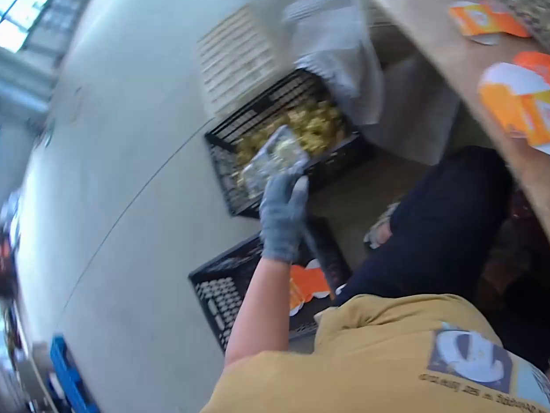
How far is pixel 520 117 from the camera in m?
0.25

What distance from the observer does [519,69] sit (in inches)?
9.88

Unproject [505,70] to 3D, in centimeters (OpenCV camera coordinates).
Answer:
(34.2, -21.4, 26.7)

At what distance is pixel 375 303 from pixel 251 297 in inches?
7.41

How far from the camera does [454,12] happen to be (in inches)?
12.31

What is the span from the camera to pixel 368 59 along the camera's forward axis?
73.6cm

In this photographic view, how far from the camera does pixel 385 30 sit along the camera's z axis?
2.400 feet

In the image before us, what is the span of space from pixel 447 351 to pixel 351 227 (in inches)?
30.08

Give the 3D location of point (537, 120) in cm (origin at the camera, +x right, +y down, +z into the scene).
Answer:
(36.2, -12.1, 23.5)

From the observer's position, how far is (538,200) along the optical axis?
0.835 ft

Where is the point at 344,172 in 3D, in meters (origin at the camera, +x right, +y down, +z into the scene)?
(0.233, -0.113, 0.889)

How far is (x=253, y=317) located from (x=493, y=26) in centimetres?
63.2

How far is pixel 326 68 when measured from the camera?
0.68m

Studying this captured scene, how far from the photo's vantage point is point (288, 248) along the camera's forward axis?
386 millimetres

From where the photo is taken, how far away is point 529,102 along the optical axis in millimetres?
238
